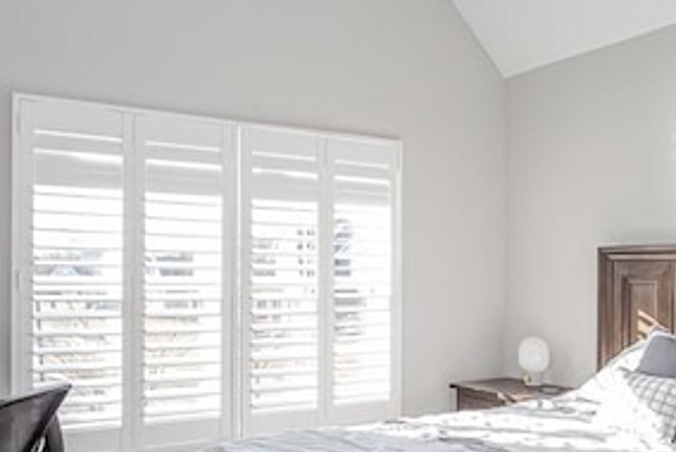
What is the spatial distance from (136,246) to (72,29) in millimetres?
1031

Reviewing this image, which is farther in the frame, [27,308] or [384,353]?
[384,353]

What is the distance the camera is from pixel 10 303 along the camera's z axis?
3684 millimetres

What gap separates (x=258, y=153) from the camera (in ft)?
14.0

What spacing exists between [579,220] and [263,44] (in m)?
2.02

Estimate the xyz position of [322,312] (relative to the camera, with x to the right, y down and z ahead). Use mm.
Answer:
(-73, 492, 4404)

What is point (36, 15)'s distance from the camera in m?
3.84

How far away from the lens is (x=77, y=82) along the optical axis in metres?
3.90

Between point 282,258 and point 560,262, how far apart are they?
5.49 feet

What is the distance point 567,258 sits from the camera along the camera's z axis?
15.0 feet

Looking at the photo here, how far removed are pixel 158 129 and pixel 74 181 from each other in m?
0.47

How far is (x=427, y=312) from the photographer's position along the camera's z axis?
15.6ft

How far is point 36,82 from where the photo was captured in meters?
3.81

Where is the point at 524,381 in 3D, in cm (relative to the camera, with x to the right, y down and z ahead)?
(116, 97, 470)

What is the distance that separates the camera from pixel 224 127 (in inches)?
165

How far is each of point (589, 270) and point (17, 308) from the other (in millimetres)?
2948

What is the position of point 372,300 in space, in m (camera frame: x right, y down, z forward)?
(0.21, 0.44, 4.56)

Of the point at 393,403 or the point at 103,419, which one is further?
the point at 393,403

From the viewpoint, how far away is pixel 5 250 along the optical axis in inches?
146

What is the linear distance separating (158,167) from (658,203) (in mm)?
2533

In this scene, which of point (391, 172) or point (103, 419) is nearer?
point (103, 419)
